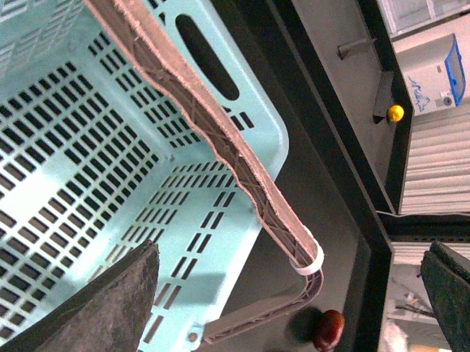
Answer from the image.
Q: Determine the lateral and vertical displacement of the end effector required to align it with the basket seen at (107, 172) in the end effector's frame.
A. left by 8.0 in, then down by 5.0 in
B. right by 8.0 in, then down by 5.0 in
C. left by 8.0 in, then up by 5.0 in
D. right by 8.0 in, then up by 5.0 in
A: A
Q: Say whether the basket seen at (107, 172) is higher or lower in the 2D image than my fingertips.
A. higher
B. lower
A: A
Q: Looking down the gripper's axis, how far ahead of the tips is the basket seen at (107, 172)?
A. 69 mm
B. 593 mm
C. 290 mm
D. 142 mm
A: C
